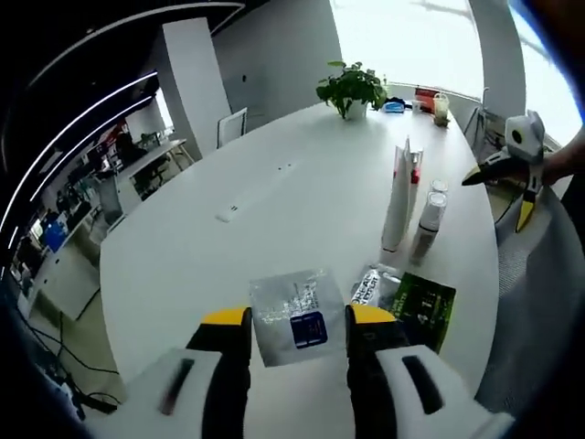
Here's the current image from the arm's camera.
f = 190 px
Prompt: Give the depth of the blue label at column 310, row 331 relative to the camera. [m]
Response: 0.105

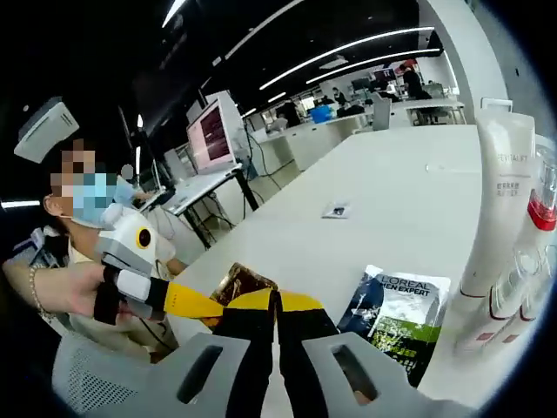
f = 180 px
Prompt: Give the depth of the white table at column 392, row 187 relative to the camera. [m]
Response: 0.350

